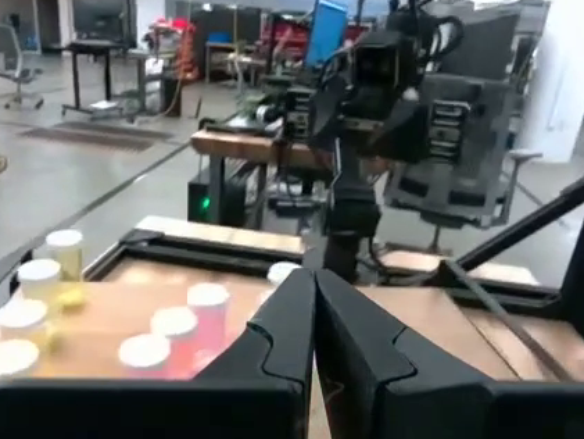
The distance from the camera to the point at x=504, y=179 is 215 cm.
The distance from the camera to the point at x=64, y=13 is 531 cm.
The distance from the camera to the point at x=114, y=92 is 596 cm.
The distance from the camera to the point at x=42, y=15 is 536 cm.
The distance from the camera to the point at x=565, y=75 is 420 cm.
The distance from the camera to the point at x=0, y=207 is 300 cm.
